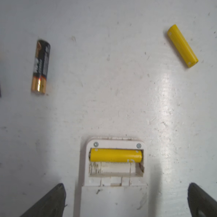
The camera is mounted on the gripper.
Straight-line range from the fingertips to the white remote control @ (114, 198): 1.1 centimetres.
